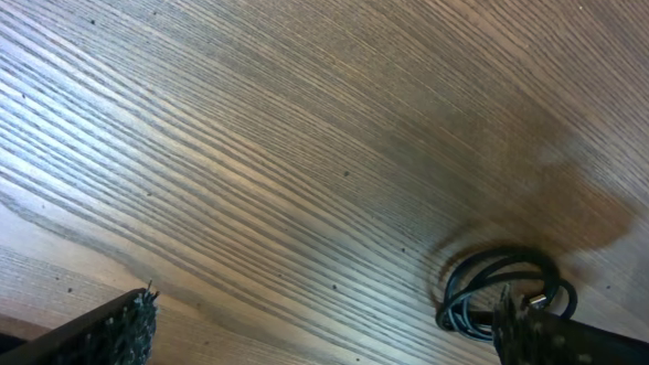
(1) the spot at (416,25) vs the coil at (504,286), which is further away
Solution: The coil at (504,286) is further.
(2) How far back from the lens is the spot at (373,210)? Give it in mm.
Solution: Roughly 248 millimeters.
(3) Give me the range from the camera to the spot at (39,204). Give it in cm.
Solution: Looks like 22.9 centimeters.
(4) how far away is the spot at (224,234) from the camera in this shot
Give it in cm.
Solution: Somewhere near 24.8 centimeters.
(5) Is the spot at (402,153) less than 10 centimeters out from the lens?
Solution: no
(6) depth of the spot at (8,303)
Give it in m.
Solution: About 0.262 meters from the camera.
